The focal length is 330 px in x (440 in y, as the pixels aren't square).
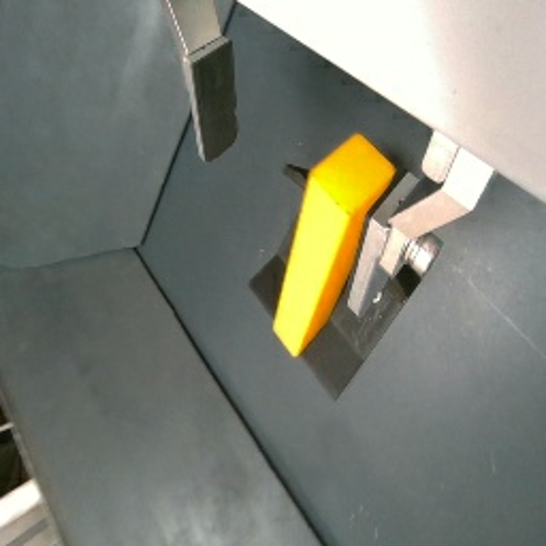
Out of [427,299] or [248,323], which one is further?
[248,323]

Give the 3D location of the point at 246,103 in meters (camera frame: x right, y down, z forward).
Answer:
(-0.023, -0.140, 0.365)

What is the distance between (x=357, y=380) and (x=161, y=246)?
28.6 centimetres

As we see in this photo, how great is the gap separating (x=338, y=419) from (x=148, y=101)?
1.123ft

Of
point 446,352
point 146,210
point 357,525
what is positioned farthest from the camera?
point 146,210

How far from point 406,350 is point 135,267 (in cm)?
35.7

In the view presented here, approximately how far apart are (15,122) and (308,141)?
344 millimetres

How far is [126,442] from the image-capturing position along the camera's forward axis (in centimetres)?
38.7

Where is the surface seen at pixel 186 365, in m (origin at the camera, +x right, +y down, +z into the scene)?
(-0.101, 0.088, 0.419)

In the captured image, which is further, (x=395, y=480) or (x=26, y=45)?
(x=26, y=45)

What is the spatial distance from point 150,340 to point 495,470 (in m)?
0.379

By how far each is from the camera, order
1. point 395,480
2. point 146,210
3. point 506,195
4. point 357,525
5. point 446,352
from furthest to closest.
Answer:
point 146,210, point 357,525, point 395,480, point 446,352, point 506,195

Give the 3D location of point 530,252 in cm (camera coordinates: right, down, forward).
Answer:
(19.9, -1.1, 24.9)

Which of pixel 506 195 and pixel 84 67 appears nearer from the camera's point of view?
pixel 506 195

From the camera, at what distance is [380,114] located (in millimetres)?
295

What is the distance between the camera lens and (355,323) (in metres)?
0.316

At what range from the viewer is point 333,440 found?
34.5 cm

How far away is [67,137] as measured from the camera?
0.400 m

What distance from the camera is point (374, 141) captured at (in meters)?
0.300

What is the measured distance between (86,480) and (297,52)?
41.7 cm

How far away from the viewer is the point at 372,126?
11.82 inches

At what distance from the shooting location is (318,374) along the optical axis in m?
0.308

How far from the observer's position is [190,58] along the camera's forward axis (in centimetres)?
12.4
